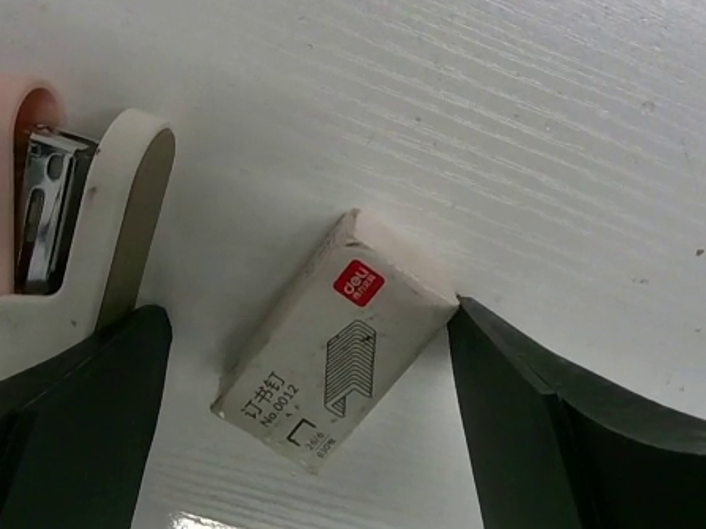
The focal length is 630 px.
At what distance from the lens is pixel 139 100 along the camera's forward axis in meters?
0.130

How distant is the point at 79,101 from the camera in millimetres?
130

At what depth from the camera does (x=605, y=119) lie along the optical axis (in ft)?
0.444

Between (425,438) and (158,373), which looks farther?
(425,438)

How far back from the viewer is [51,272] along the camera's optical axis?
122mm

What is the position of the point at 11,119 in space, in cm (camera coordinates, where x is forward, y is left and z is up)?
(11.0, 6.2, 2.7)

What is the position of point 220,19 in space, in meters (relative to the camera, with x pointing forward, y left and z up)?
(0.125, 0.027, 0.050)

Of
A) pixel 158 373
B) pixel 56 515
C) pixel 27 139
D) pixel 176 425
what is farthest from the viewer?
pixel 176 425

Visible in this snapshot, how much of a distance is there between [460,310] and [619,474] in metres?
0.075

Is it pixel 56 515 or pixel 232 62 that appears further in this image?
pixel 232 62

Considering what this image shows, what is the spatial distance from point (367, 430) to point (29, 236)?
0.094 meters

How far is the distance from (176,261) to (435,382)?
70mm

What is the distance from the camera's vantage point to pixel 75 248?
11.6 cm

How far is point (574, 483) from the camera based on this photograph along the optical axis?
75 mm

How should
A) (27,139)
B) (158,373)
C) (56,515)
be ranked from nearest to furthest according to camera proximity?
(56,515)
(27,139)
(158,373)

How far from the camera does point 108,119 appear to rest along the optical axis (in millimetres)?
132

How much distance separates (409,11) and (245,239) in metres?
0.061

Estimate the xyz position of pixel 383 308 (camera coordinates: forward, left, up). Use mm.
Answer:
(133, -6, -9)

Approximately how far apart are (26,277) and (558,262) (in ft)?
0.381

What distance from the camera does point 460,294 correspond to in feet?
0.491

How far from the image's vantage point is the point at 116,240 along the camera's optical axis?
116 millimetres

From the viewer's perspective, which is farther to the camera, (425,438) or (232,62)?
(425,438)

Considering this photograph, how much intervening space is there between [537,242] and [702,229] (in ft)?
0.125
